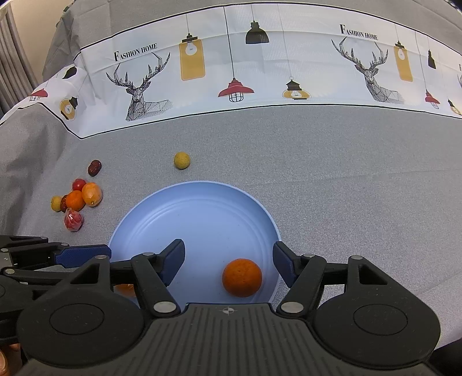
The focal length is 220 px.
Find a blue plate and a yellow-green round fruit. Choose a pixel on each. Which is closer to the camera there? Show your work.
Blue plate: at (222, 225), depth: about 25.8 cm
Yellow-green round fruit: at (182, 161), depth: about 33.4 cm
Depths: 25.8 < 33.4
Closer to the camera: blue plate
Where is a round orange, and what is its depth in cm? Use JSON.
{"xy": [92, 193], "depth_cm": 29.7}
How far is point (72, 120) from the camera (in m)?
0.441
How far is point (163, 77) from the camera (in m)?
0.483
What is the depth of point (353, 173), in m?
0.288
